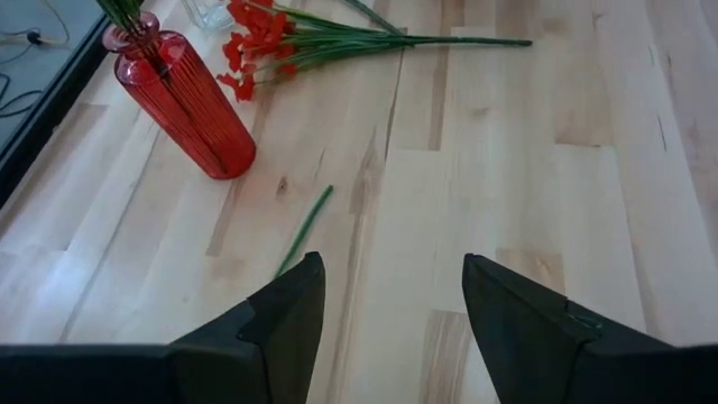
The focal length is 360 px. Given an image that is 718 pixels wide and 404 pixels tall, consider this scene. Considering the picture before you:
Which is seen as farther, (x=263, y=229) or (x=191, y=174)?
(x=191, y=174)

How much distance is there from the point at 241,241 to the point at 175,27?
31.6 cm

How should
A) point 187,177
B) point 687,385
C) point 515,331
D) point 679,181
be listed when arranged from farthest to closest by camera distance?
point 187,177
point 679,181
point 515,331
point 687,385

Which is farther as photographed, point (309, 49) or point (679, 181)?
point (309, 49)

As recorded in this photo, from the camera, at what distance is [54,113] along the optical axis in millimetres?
385

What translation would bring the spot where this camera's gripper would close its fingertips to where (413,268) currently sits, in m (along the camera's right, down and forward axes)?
(0.026, 0.026, 0.148)

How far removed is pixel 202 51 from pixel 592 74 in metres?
0.398

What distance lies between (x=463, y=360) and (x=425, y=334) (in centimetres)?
2.7

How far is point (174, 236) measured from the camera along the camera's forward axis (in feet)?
0.984

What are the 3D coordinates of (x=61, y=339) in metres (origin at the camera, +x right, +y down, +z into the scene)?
(-0.229, 0.102, 0.273)

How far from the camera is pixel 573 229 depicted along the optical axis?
9.93 inches

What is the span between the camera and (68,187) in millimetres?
344

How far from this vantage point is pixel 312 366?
0.091 metres

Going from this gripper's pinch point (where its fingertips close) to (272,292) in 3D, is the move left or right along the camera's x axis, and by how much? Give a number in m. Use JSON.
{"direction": "left", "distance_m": 0.030}

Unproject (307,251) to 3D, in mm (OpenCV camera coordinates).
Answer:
(-41, 35, 275)

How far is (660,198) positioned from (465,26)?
23.2cm

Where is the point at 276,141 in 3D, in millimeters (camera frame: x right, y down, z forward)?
(-78, -58, 330)

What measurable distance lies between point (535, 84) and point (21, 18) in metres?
3.024

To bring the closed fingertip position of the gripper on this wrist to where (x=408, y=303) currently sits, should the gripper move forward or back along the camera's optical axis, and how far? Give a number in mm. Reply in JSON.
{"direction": "forward", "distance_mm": 137}

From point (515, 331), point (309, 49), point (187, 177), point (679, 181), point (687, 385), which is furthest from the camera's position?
point (309, 49)

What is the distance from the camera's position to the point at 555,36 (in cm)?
33.7

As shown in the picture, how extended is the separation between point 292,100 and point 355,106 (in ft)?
0.209

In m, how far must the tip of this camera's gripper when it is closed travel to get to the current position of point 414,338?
0.145

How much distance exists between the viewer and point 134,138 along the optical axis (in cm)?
36.1

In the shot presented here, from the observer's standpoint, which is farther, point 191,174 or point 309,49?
point 309,49

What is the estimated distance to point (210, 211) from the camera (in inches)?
12.04

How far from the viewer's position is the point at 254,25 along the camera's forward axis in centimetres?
35.8
